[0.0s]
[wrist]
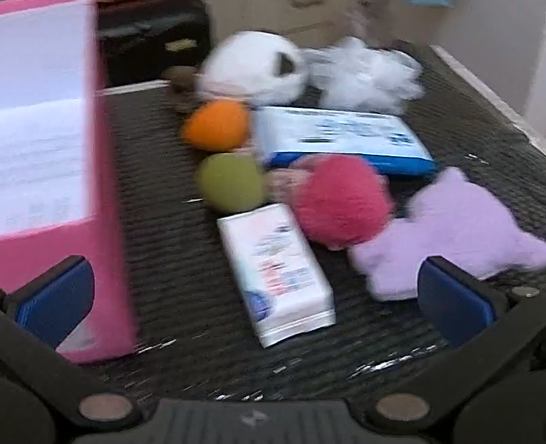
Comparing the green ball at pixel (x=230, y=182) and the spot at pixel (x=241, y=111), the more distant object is the spot at pixel (x=241, y=111).
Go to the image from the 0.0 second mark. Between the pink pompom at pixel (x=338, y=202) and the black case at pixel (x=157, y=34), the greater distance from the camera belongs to the black case.
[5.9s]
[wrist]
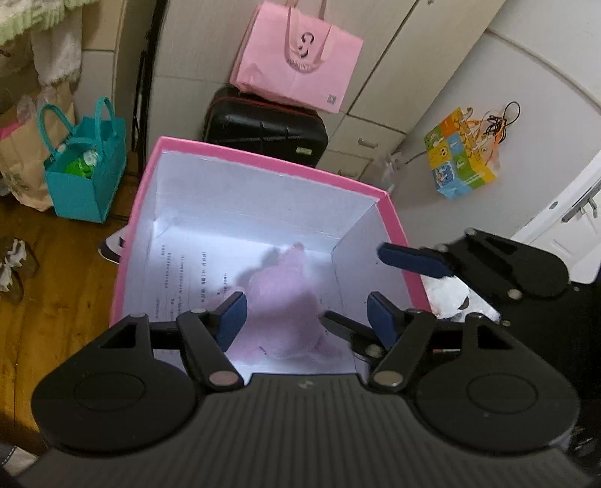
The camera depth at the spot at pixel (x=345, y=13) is 0.639 m.
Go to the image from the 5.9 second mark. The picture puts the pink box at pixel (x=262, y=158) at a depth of 0.204 m.
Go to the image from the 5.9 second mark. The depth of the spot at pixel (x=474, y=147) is 0.732 m.
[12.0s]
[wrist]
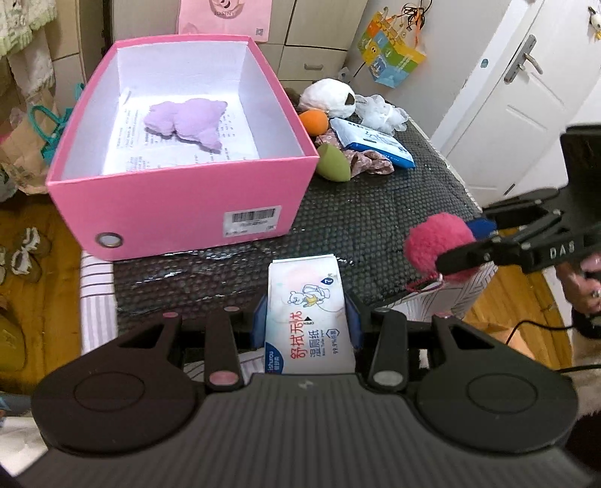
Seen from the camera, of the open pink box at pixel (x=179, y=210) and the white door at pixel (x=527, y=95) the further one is the white door.
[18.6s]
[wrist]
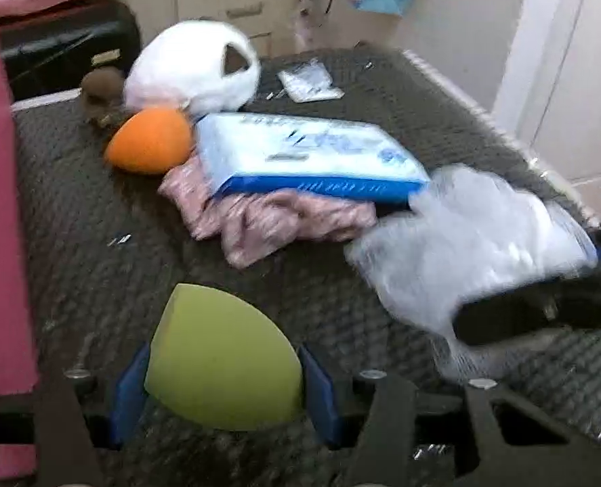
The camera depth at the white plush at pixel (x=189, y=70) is 0.282 m.
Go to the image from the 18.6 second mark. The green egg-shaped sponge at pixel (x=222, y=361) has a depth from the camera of 0.133 m.
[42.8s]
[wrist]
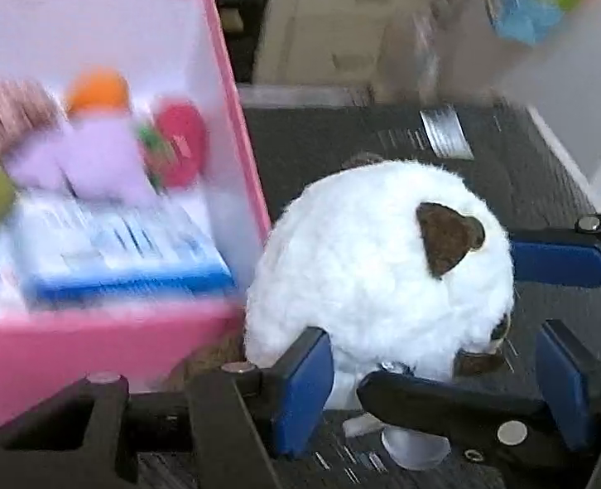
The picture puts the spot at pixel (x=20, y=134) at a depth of 0.365 m.
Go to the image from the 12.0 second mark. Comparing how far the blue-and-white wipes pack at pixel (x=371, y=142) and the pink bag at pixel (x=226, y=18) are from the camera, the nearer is the blue-and-white wipes pack.
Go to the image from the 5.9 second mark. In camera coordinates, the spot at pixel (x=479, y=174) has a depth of 0.743 m.
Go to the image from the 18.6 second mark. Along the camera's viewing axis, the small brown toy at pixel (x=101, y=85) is 0.308 m out.
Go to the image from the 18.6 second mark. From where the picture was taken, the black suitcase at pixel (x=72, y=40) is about 0.739 m away.
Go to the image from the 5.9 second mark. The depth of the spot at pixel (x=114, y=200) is 0.864 m.
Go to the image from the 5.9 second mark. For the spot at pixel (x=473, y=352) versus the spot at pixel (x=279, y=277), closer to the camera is the spot at pixel (x=473, y=352).
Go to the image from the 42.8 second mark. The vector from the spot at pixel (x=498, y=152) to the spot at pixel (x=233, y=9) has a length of 0.587 m.
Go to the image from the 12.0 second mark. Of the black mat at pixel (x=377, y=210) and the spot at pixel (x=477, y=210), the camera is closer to the black mat at pixel (x=377, y=210).
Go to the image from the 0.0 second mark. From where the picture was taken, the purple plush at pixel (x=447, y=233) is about 0.284 m away.
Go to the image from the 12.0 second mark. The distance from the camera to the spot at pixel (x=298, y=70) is 1.146 m.
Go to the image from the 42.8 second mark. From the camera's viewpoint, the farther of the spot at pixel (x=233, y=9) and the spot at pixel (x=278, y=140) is the spot at pixel (x=233, y=9).
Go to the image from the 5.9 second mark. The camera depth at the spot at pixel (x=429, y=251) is 0.170 m.
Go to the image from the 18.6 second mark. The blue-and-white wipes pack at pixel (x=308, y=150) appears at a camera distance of 0.263 m.
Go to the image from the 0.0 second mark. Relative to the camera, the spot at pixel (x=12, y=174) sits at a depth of 0.364 m.
